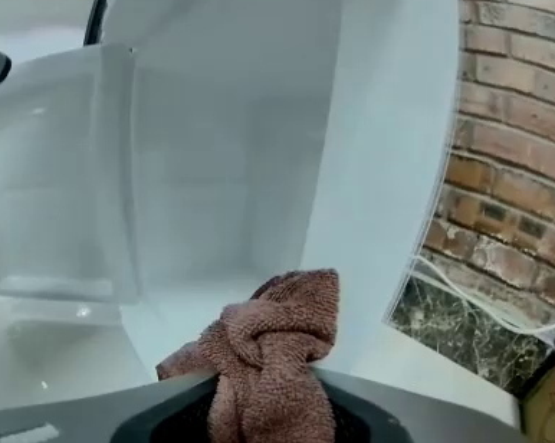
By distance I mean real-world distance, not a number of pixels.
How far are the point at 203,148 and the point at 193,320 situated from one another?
0.806 feet

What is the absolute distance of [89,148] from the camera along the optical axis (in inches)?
8.94

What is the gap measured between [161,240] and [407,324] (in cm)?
46.7

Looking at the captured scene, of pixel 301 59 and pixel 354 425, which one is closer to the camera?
pixel 354 425

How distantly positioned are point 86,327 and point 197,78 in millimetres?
423

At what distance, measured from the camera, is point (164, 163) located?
267 millimetres

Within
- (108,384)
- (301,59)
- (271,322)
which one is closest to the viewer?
(271,322)

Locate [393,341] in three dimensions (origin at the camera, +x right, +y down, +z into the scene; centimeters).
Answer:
(22.5, 21.9, 34.5)

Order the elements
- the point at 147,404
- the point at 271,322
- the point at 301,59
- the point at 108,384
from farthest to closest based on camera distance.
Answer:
the point at 301,59, the point at 108,384, the point at 271,322, the point at 147,404

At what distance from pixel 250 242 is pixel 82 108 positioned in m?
0.300

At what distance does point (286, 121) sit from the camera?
31.1 cm

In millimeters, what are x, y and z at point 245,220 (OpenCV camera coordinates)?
(-49, -2, 325)

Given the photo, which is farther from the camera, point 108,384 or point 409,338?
point 409,338

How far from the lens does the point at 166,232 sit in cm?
28.6

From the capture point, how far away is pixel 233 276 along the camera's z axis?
337 millimetres

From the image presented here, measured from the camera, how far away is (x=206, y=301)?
31.5 centimetres

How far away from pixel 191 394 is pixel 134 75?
0.305 metres

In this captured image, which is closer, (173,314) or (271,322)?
(271,322)

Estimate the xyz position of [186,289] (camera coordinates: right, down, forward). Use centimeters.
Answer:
(-14.8, 10.7, 31.8)

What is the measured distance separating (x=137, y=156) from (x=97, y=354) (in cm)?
29.8

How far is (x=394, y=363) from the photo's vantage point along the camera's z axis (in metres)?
0.296

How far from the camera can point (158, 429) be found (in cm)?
3.9

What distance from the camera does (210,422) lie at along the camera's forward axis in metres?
0.060
